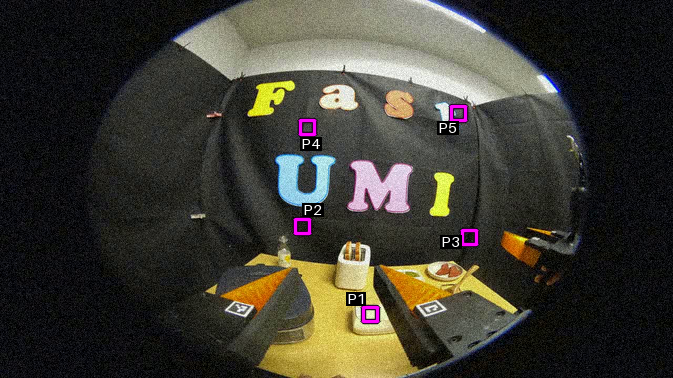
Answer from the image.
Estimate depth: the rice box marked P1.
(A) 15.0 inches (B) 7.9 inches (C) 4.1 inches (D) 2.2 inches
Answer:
(A) 15.0 inches
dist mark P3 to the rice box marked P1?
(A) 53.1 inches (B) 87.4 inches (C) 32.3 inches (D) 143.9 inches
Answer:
(C) 32.3 inches
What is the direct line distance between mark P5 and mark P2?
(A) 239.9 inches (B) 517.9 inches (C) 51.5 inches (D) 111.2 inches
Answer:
(C) 51.5 inches
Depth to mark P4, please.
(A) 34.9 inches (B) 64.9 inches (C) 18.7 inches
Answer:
(A) 34.9 inches
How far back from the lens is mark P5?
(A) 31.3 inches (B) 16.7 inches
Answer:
(A) 31.3 inches
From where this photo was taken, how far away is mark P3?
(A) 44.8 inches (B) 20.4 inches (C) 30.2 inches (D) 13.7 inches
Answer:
(C) 30.2 inches
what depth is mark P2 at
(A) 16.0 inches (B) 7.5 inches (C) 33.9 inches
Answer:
(C) 33.9 inches
